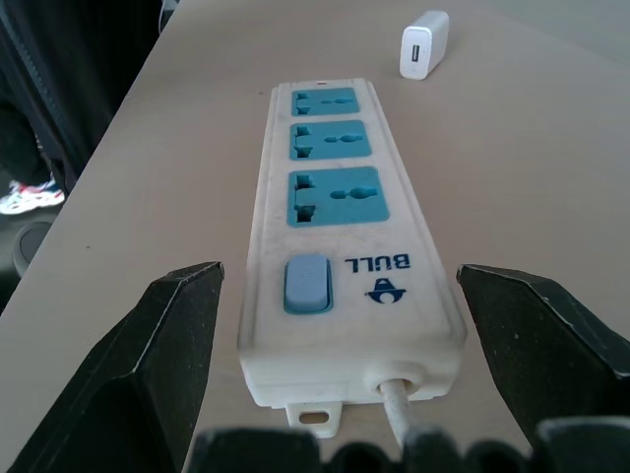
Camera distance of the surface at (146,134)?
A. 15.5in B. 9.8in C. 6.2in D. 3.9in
B
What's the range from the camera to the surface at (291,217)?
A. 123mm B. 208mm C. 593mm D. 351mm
A
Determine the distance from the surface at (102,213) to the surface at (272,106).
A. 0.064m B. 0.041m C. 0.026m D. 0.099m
D
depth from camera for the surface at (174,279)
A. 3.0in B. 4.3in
A
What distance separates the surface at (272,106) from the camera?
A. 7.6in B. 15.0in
A
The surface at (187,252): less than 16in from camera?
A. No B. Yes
B
